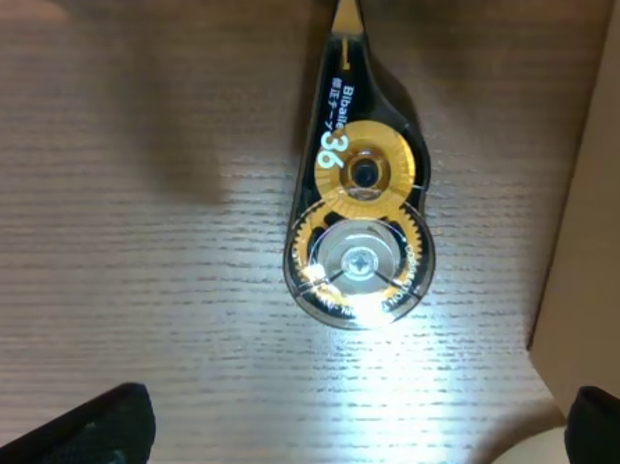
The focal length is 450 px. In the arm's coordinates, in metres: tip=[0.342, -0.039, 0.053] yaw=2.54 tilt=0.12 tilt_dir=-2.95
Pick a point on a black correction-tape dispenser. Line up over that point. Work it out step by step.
Black correction-tape dispenser: at (357, 229)
Where the gripper would land: (339, 297)
Offset right in the image ≈ 0.005 m
Offset up in the image ≈ 0.023 m
Image right, in the arm's axes = (cos(yaw), sin(yaw)) = (cos(2.54), sin(2.54)) = (-0.824, 0.566)
Image up, in the arm's axes = (-sin(yaw), cos(yaw)) = (-0.566, -0.824)
Move = offset right * image right + offset up * image up = 0.005 * (-0.824, 0.566) + 0.023 * (-0.566, -0.824) = (-0.017, -0.016) m
Target = tip + move = (0.342, -0.039) + (-0.017, -0.016) = (0.325, -0.055) m
Distance to move = sqrt((-0.017)^2 + (-0.016)^2) = 0.023 m
Lined up already (within 0.02 m)? 0.023 >= 0.02, so no
